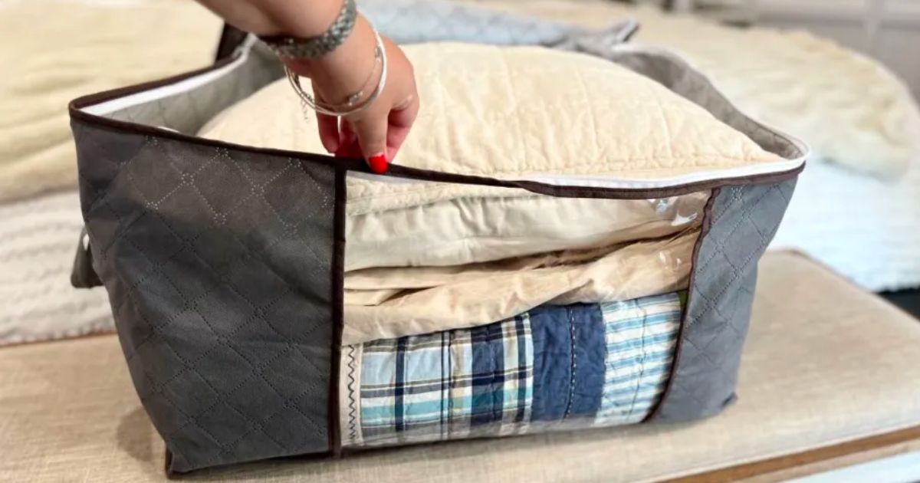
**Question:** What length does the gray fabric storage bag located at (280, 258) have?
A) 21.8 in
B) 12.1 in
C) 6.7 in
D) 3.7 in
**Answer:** A)

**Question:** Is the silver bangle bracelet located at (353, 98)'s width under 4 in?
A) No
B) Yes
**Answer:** B)

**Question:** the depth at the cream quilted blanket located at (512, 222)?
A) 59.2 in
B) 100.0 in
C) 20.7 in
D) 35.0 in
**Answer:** D)

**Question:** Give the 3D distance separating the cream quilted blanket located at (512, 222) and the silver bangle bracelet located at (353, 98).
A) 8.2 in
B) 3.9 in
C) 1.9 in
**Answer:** A)

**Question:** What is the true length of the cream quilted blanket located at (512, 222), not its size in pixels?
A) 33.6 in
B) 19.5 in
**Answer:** B)

